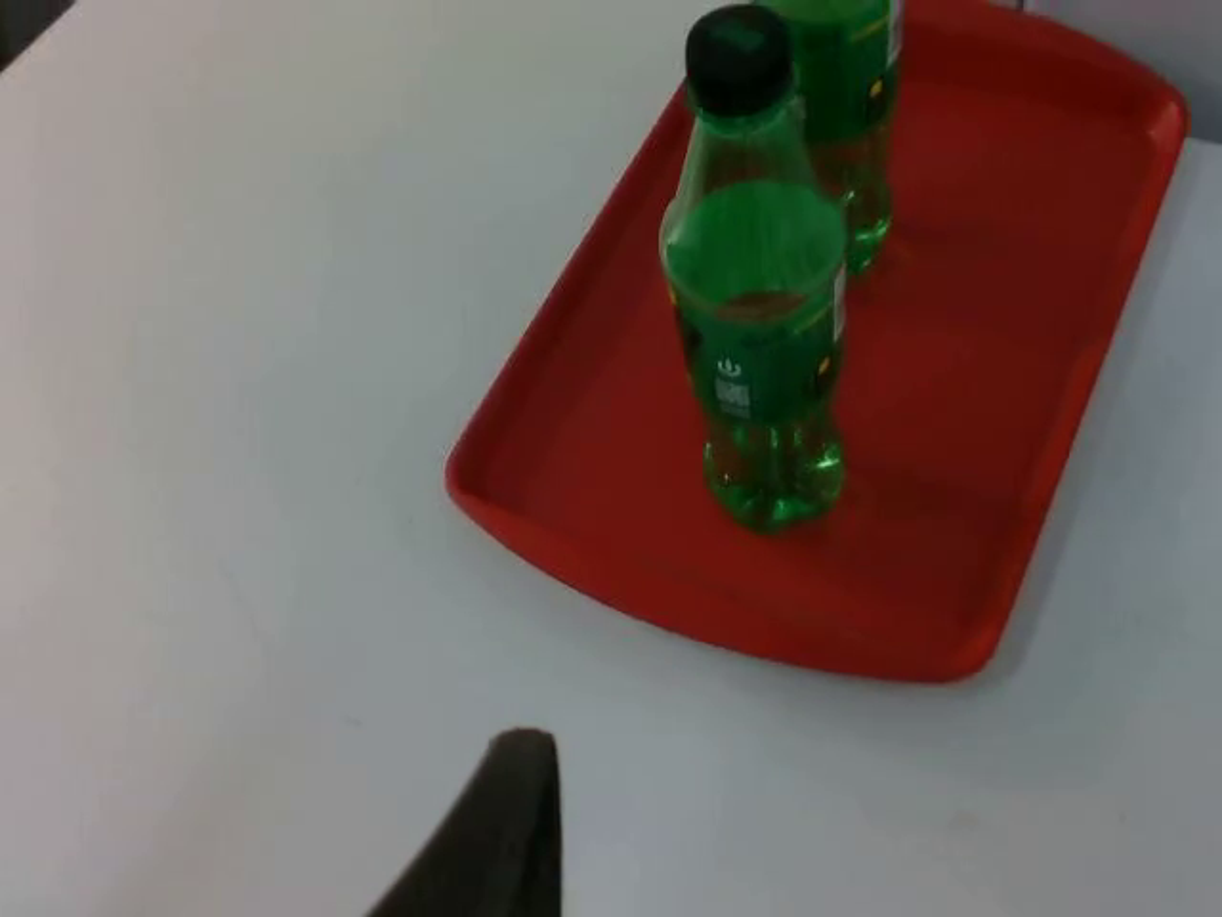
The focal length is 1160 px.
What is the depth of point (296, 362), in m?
0.624
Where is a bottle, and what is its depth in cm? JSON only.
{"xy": [753, 230], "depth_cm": 36.5}
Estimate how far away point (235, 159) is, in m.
0.722
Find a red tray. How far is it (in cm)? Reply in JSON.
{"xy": [1037, 142], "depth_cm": 60.4}
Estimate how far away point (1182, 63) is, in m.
0.582
